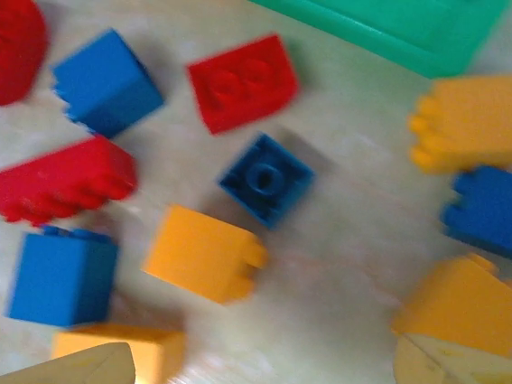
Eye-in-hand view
<question>Need the left-right offset of the blue brick at (66,268) wrt the fingertips.
A) 0.086 m to the right
B) 0.086 m to the left</question>
<answer>B</answer>
<question>what's the forward distance to the dark blue lego at (107,89) from the fingertips along the gripper's axis
A) 0.108 m
B) 0.058 m</question>
<answer>A</answer>
<question>Which way is the dark blue lego at (107,89) from the gripper, left or right?
A) right
B) left</question>
<answer>B</answer>
<question>As seen by the hand camera, should the hand move up or down to line up on the dark blue lego at (107,89)?
A) down
B) up</question>
<answer>B</answer>
<question>How far ahead of your fingertips is the orange lego at (209,257), counting only the way the gripper faces?
A) 0.055 m
B) 0.090 m</question>
<answer>A</answer>
<question>How far does the orange lego at (209,257) sit to either side of the jaws?
A) 0.021 m to the right
B) 0.021 m to the left</question>
<answer>B</answer>
